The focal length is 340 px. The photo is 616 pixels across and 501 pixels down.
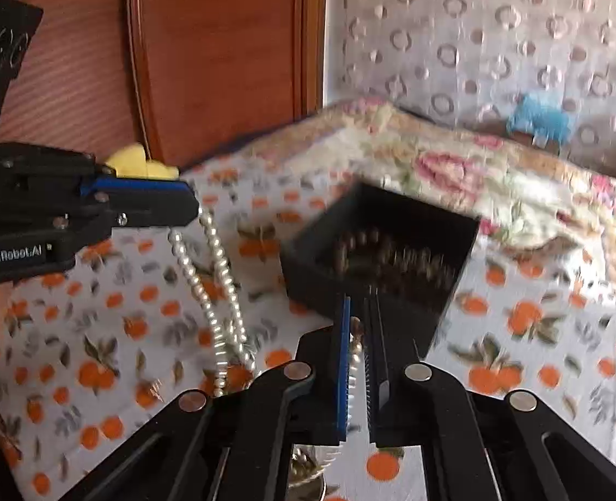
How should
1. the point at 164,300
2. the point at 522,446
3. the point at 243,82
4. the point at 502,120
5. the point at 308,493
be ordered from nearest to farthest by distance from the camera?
the point at 522,446 < the point at 308,493 < the point at 164,300 < the point at 243,82 < the point at 502,120

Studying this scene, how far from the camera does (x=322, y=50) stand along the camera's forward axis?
6.783 feet

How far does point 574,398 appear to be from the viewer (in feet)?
0.597

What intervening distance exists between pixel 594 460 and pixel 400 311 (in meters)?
0.171

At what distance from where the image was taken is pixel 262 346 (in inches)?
10.07

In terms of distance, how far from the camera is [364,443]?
0.193 metres

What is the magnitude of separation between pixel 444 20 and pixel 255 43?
123.7 centimetres

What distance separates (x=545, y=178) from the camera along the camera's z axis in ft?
3.176

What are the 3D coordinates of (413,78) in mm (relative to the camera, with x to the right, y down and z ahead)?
(640, -1084, 1842)

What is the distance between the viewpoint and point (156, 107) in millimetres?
843

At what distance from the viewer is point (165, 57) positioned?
2.579ft

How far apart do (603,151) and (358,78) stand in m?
1.669

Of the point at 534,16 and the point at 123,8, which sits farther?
the point at 534,16

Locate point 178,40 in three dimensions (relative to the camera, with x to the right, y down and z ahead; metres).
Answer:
(-0.403, -0.594, 0.790)

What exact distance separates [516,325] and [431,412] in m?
0.234

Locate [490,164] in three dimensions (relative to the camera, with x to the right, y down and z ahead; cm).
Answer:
(65.0, -30.3, 105.0)

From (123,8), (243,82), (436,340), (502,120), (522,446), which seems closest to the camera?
(522,446)

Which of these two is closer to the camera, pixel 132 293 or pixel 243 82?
pixel 132 293

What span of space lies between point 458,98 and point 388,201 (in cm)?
186.3

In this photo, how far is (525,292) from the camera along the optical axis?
0.267m

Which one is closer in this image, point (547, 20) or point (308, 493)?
point (308, 493)

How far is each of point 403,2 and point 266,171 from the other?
6.133ft

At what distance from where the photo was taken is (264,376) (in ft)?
0.260
